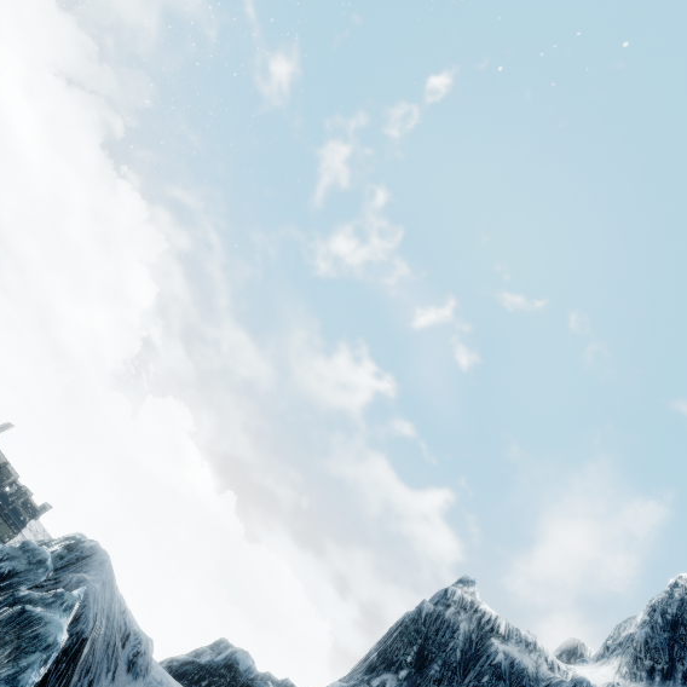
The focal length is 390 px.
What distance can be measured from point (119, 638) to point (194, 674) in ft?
31.7

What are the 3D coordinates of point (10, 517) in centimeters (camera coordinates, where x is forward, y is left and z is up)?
(3261, 2715, -1423)

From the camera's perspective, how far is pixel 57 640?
6.02m

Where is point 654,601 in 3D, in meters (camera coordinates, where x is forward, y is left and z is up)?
(24.02, -20.14, -16.60)

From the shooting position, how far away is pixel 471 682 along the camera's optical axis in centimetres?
1779

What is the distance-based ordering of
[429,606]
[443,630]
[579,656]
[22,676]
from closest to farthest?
1. [22,676]
2. [443,630]
3. [429,606]
4. [579,656]

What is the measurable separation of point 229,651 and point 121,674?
9.92m

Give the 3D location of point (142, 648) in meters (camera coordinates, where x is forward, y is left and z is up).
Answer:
(10.39, 5.29, -8.10)

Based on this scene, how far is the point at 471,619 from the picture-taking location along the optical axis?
21.8 m

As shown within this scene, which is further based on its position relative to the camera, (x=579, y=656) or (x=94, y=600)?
(x=579, y=656)

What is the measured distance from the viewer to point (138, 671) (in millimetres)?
10055

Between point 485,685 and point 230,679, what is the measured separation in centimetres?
1144

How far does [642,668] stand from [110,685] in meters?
25.3

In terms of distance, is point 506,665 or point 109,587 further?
point 506,665

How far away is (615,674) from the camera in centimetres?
1980

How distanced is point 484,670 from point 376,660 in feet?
17.2

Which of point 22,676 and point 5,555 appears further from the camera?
point 5,555

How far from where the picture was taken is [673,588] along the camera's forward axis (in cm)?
2464

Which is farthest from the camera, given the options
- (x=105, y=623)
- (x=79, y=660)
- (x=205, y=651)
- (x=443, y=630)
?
(x=205, y=651)

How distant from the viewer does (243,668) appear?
17.1 meters

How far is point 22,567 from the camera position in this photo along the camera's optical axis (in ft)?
26.2

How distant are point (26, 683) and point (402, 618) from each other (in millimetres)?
22534

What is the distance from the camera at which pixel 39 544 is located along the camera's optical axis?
983cm
